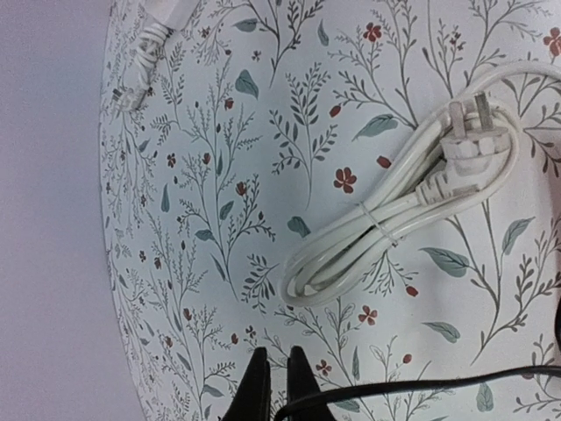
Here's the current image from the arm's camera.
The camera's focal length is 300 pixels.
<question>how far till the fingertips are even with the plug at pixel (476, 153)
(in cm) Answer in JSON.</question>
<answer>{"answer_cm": 4.5}</answer>
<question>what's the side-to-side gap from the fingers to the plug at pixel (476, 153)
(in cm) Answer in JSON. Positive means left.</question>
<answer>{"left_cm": -8.4}</answer>
